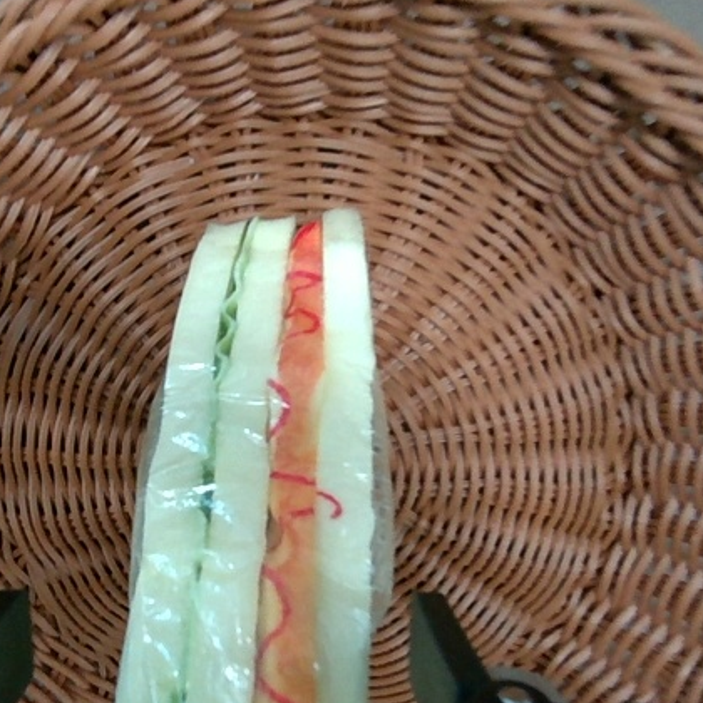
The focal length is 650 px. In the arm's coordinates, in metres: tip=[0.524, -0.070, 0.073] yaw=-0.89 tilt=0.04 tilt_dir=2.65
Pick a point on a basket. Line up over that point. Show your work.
Basket: at (583, 211)
Spot straight below the gripper: (225, 603)
Error right in the picture ~ 0.103 m
Error up in the picture ~ 0.100 m
Picture right, in the arm's axes = (cos(yaw), sin(yaw)) = (cos(-0.89), sin(-0.89)) = (0.629, -0.777)
Picture up, in the arm's axes = (-sin(yaw), cos(yaw)) = (0.777, 0.629)
Move = error right * picture right + error up * picture up = 0.103 * (0.629, -0.777) + 0.100 * (0.777, 0.629) = (0.142, -0.017) m
Target = tip + move = (0.524, -0.070) + (0.142, -0.017) = (0.666, -0.087) m
Length of the move = sqrt(0.142**2 + (-0.017)**2) = 0.143 m
Lined up already (within 0.02 m)? 0.143 >= 0.02, so no
